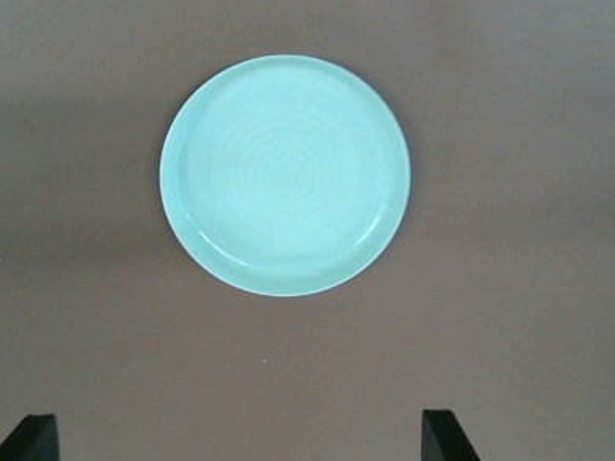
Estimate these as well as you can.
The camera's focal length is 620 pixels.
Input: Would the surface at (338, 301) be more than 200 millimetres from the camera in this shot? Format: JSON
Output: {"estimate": true}
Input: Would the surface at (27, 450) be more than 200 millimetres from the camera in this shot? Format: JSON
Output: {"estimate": false}
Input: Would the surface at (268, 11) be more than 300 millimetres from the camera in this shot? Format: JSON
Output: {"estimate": true}
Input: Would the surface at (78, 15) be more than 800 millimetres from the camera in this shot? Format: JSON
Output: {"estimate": false}
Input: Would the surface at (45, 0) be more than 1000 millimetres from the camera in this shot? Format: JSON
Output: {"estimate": false}
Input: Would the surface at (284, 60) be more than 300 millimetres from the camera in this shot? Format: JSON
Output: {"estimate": true}
